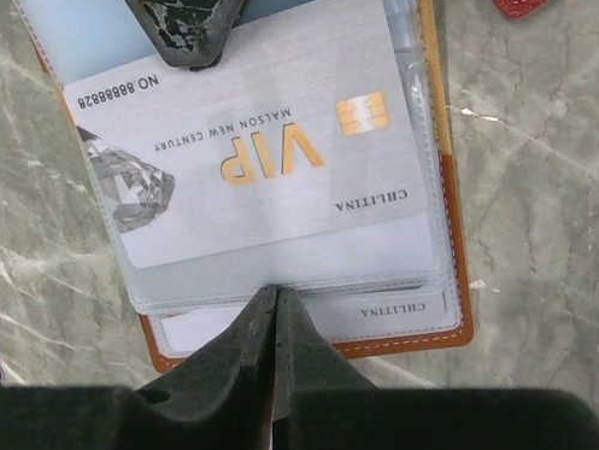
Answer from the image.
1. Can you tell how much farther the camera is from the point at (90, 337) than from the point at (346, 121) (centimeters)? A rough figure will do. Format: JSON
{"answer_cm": 5}
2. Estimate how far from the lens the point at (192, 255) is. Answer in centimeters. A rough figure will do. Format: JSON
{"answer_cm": 15}
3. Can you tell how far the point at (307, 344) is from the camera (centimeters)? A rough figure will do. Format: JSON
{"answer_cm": 10}
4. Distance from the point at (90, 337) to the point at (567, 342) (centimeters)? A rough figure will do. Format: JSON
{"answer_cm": 15}
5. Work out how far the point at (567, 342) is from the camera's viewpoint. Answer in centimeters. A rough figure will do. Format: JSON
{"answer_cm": 15}
